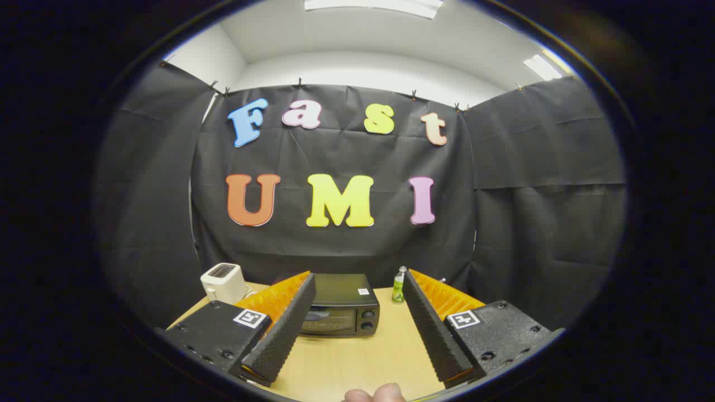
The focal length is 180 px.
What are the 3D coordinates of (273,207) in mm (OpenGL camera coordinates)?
(-451, -20, -832)

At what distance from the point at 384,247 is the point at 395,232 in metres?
0.109

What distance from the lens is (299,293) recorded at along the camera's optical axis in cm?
10.3

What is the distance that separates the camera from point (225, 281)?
0.433 meters

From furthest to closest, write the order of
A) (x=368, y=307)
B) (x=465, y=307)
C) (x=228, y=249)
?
(x=228, y=249)
(x=368, y=307)
(x=465, y=307)

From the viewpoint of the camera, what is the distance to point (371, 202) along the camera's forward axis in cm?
95.0

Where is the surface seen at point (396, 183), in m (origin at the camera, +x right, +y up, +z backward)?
(0.190, 0.127, -0.983)

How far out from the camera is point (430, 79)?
1.064 meters

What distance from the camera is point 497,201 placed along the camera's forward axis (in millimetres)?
837

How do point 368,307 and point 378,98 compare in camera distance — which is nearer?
point 368,307

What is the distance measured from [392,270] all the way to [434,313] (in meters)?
0.924

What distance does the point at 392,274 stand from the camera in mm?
918

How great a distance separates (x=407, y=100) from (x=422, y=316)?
53.49 inches

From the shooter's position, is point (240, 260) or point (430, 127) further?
point (430, 127)

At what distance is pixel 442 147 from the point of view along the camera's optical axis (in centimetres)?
102.4

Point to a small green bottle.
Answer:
(399, 285)

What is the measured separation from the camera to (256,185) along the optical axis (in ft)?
2.692

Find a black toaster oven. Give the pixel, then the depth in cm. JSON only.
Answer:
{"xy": [342, 306], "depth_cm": 39.2}

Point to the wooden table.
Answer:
(357,357)

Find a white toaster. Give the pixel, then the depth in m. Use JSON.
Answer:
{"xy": [224, 282], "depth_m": 0.425}

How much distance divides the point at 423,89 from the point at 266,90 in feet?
3.750
